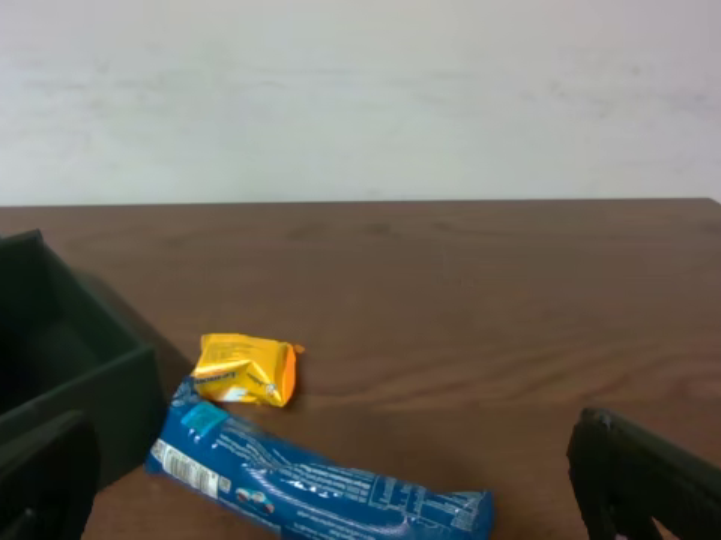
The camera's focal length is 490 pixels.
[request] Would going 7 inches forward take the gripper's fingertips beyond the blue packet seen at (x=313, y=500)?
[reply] yes
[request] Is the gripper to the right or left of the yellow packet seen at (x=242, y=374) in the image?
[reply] right
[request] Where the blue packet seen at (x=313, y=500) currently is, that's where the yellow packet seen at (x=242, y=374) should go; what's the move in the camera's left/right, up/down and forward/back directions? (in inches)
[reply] right: 1.9, down: 1.5, back: 3.4
